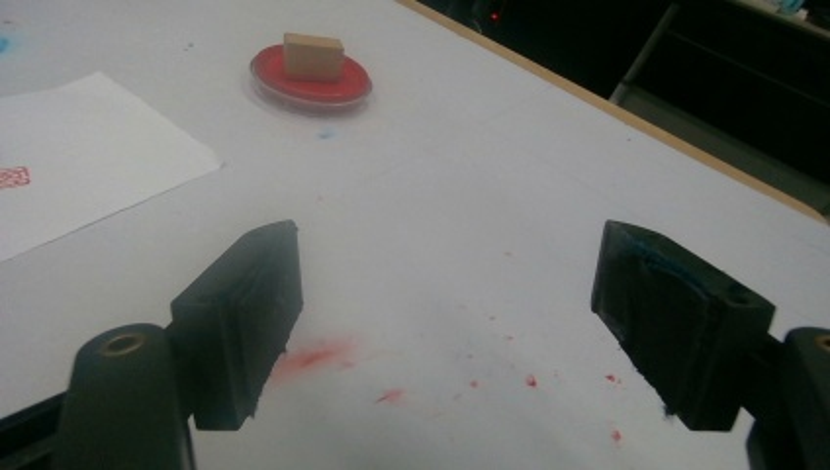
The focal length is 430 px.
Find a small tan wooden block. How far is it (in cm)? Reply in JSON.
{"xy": [312, 59], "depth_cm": 26.6}
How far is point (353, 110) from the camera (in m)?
0.289
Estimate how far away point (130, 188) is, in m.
0.189
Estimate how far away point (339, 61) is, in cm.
27.1
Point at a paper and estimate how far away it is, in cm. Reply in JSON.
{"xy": [96, 153], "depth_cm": 20.0}
